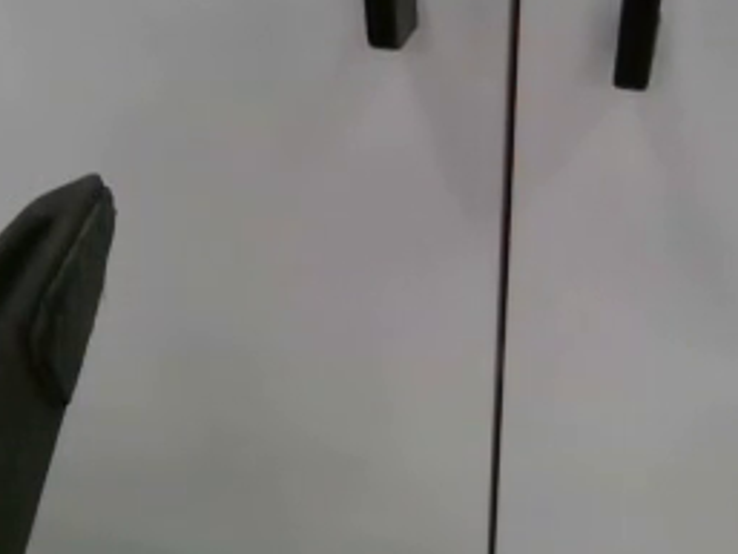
### how far is it the surface at <547, 541> to the surface at <285, 386>
In mm, please. Number only.
163

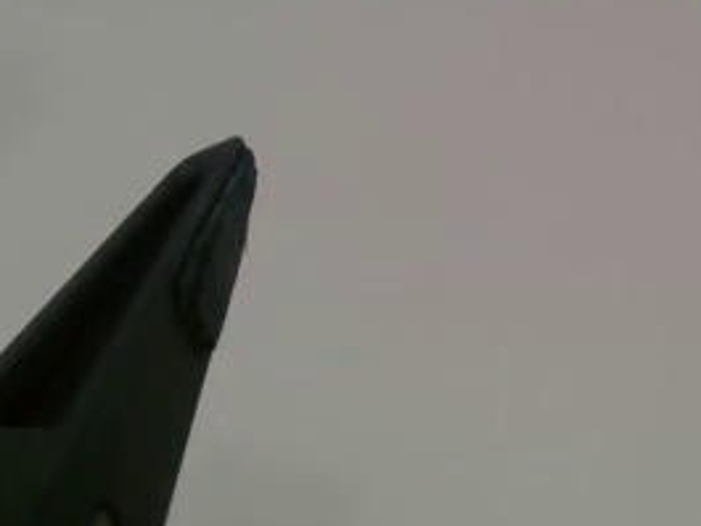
### how far is it the surface at <17, 85> to the surface at <27, 411>
In mm, please. Number only.
479

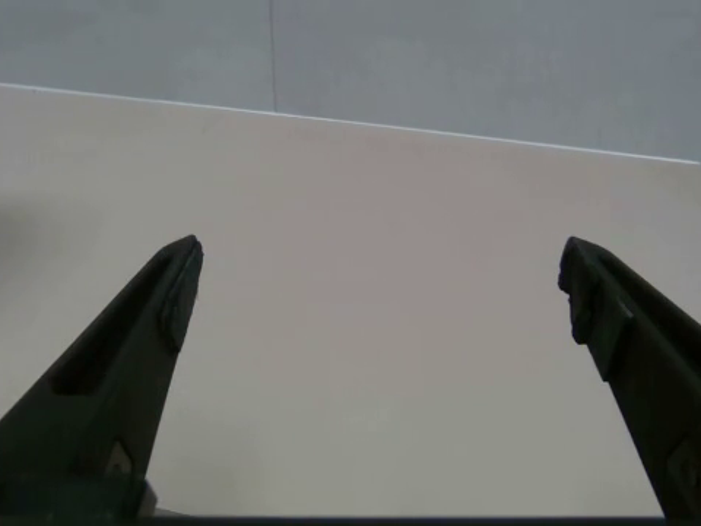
### how far is it the surface at <218, 116> to the surface at <24, 47>
In mm, please. Number only.
408

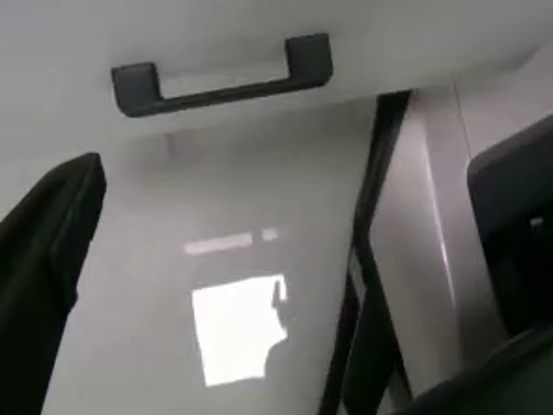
### how far is it the surface at <413, 253> to the surface at <241, 249>
In mm, please. Number only.
273

